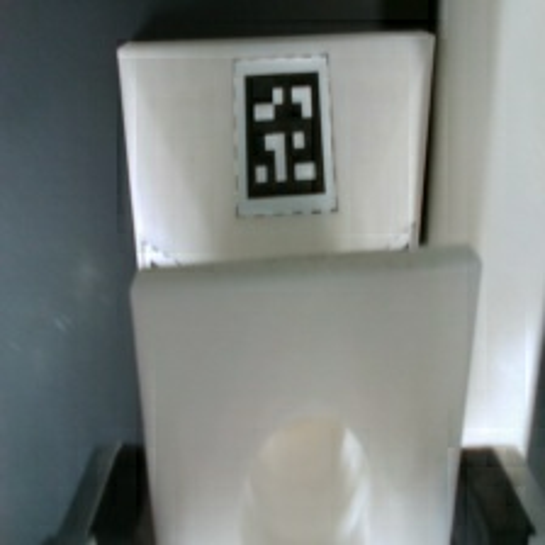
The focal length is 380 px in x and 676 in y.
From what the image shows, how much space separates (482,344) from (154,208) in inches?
3.72

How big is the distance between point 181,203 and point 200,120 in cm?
1.5

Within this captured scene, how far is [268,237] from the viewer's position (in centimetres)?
11.2

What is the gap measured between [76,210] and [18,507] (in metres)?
0.071

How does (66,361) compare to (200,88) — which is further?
(66,361)

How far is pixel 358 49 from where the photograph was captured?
11.0 centimetres

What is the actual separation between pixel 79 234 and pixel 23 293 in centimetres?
2.2

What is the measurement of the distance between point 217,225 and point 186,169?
0.013 meters

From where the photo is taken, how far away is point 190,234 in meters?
0.112

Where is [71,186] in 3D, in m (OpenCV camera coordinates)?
(-0.062, -0.014, 0.116)

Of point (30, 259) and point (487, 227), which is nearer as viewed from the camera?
point (487, 227)

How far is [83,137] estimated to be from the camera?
11.4cm

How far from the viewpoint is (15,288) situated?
121mm

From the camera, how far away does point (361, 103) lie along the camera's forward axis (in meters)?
0.111

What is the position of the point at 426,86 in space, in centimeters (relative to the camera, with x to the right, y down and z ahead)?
(4.4, -3.0, 11.3)

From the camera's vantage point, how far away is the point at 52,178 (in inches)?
4.54

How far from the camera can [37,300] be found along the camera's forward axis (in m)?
0.123

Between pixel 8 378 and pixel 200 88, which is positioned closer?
pixel 200 88

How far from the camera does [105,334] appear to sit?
12.8 centimetres

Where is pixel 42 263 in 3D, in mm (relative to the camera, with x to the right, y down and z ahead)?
(-73, -1, 121)

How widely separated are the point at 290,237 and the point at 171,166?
3.6 centimetres
